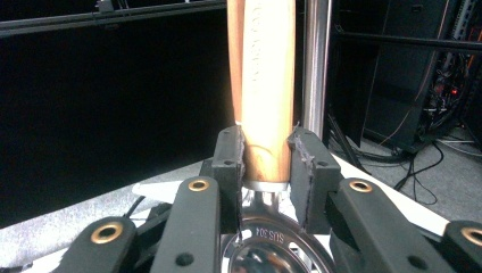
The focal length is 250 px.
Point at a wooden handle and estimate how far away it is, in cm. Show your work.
Pixel: (268, 52)
Edge pixels: (242, 90), (292, 91)
Size in pixels = sqrt((292 - 242)**2 + (91 - 90)**2) = 50 px
Real size ~ 2.2 cm
Distance from the camera = focal length * real size / size in pixels = 250 * 2.2 / 50 = 11.0 cm
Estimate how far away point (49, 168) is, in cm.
108.4
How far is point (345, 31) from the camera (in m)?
1.344
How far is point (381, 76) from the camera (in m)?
1.412
